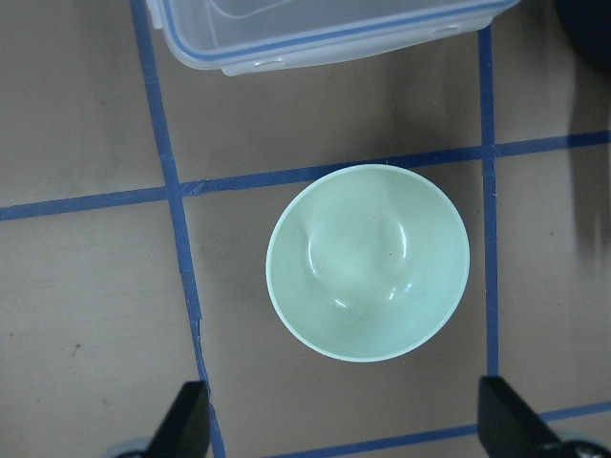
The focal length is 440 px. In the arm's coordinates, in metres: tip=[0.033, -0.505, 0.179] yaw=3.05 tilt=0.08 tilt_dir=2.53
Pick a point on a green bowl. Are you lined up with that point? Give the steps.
Green bowl: pixel (368, 262)
Going straight down, the gripper lands at: (307, 271)
Gap right in the image ≈ 0.048 m
Gap up in the image ≈ 0.002 m
Image right, in the arm's axes = (cos(yaw), sin(yaw)) = (cos(3.05), sin(3.05)) = (-0.996, 0.091)
Image up, in the arm's axes = (-sin(yaw), cos(yaw)) = (-0.091, -0.996)
Move = gap right · image right + gap up · image up = 0.048 · (-0.996, 0.091) + 0.002 · (-0.091, -0.996) = (-0.048, 0.002) m
Goal = tip + move = (0.033, -0.505) + (-0.048, 0.002) = (-0.015, -0.503) m
Length of the move = √((-0.048)² + 0.002²) = 0.048 m
Lined up (within 0.02 m)? 0.048 ≥ 0.02, so no
